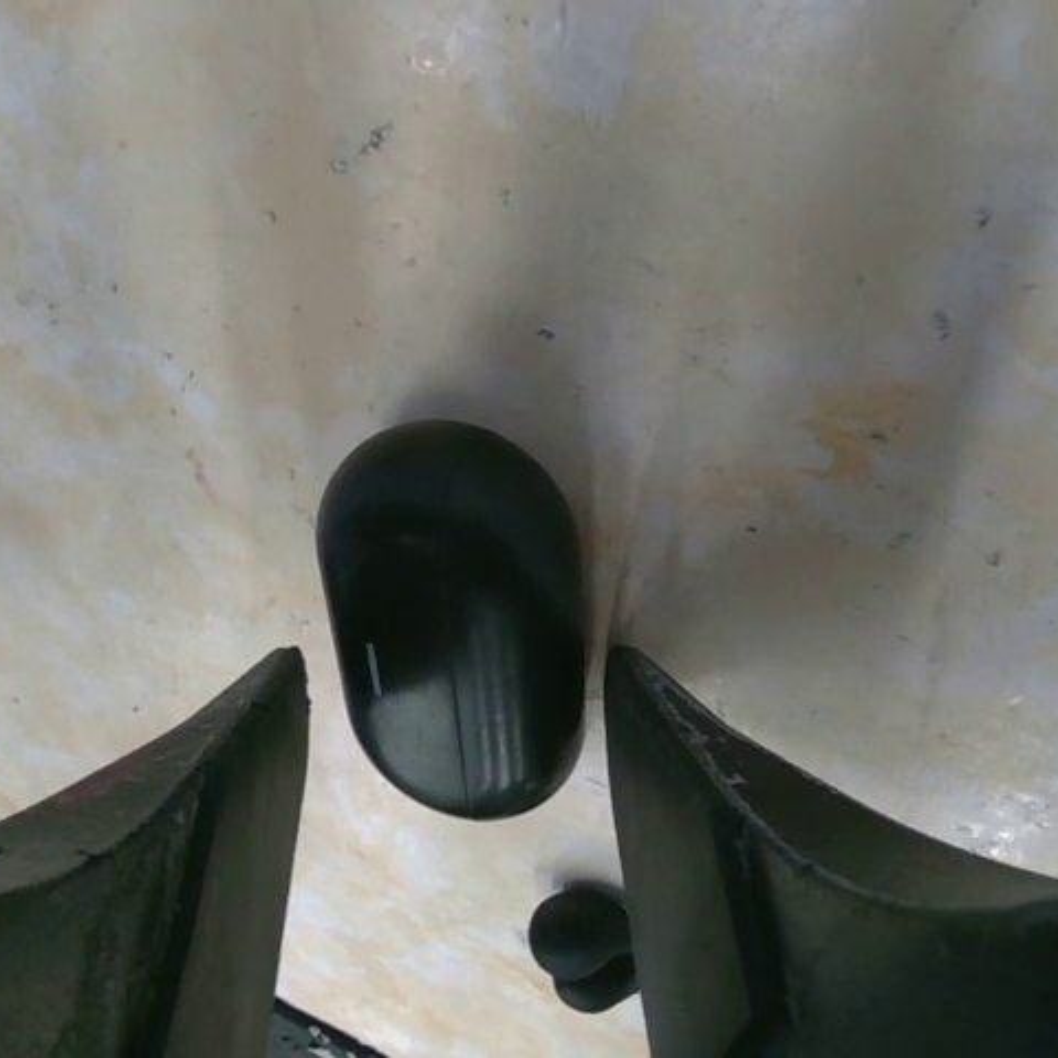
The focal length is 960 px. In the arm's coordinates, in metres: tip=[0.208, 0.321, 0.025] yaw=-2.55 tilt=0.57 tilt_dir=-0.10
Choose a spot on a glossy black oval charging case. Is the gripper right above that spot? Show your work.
Glossy black oval charging case: at (448, 549)
Spot straight below the gripper: (460, 666)
Error right in the image ≈ 0.005 m
Error up in the image ≈ 0.028 m
Image right, in the arm's axes = (cos(yaw), sin(yaw)) = (cos(-2.55), sin(-2.55)) = (-0.830, -0.558)
Image up, in the arm's axes = (-sin(yaw), cos(yaw)) = (0.558, -0.830)
Move = error right × image right + error up × image up = 0.005 × (-0.830, -0.558) + 0.028 × (0.558, -0.830) = (0.011, -0.026) m
Target = tip + move = (0.208, 0.321) + (0.011, -0.026) = (0.219, 0.295) m
Distance to move = √(0.011² + (-0.026)²) = 0.028 m
Lined up (within 0.02 m)? 0.028 ≥ 0.02, so no
